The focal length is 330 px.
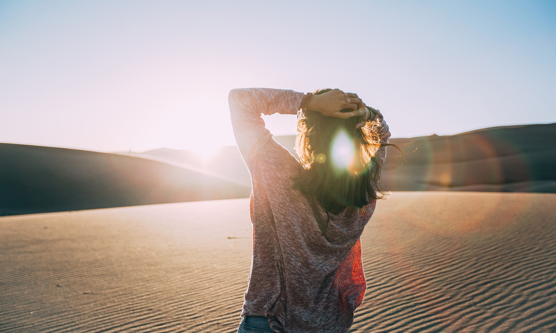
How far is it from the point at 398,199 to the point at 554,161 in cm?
2586

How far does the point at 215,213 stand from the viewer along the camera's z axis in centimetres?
1507

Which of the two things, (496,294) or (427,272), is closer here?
(496,294)

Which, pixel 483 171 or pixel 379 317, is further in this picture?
pixel 483 171

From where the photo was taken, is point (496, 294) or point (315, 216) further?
point (496, 294)

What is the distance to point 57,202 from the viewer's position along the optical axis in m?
21.7

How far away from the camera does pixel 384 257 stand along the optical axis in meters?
6.70

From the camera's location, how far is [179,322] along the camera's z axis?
4.05 metres

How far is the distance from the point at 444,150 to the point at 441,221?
38.0 m

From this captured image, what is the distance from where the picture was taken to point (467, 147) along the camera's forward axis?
1697 inches

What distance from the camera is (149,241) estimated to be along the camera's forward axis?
29.5 ft

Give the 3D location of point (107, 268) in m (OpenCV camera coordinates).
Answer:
(-3.31, 1.97, 6.36)

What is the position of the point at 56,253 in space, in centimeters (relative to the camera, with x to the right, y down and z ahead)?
(-507, 199, 749)

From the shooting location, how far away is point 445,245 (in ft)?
23.9

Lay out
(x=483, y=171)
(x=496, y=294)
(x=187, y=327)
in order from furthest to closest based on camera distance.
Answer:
(x=483, y=171) → (x=496, y=294) → (x=187, y=327)

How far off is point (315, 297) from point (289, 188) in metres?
0.44

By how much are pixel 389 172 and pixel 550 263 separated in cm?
3184

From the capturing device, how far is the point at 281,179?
1.11 m

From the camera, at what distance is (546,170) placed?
31062 millimetres

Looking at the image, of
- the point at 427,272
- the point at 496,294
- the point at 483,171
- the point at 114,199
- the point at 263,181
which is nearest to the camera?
the point at 263,181

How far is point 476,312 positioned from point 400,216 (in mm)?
7847

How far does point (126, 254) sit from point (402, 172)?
114ft

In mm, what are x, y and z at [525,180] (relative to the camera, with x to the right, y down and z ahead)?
(21707, 1195, 28703)
